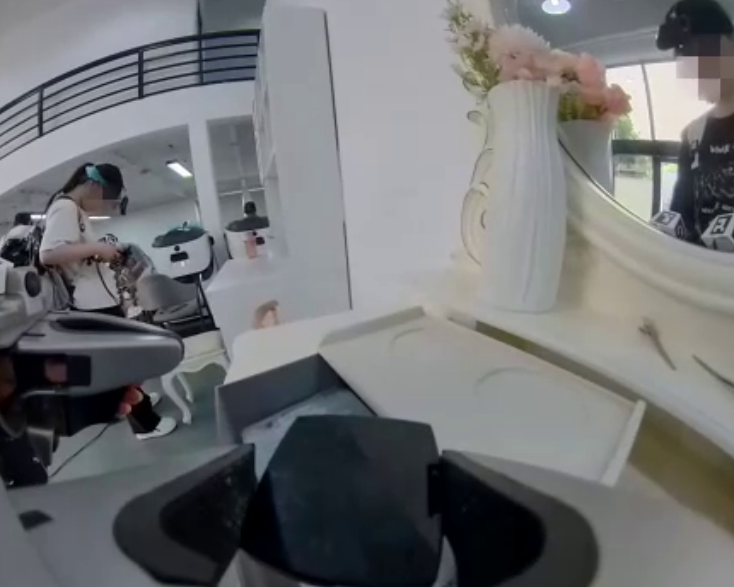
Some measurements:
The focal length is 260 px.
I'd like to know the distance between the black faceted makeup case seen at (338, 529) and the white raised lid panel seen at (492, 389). 5.6 in
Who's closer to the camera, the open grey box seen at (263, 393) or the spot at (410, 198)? the open grey box seen at (263, 393)
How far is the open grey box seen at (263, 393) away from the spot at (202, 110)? 141.2 in
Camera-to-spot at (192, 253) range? 81.0 in
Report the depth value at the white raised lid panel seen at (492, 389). 6.7 in
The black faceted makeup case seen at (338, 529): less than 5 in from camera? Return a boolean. true
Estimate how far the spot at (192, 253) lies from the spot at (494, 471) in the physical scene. 102.2 in
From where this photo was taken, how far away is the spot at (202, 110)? 93.6 in
